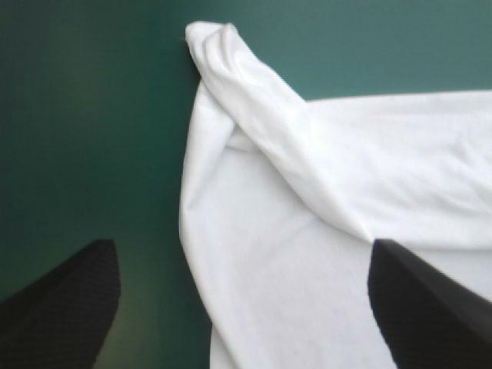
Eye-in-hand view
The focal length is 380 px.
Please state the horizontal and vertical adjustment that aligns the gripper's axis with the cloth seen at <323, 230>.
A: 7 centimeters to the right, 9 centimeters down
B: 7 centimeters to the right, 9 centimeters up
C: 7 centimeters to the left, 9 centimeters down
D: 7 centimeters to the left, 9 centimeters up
A
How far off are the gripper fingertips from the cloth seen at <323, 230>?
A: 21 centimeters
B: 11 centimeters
A
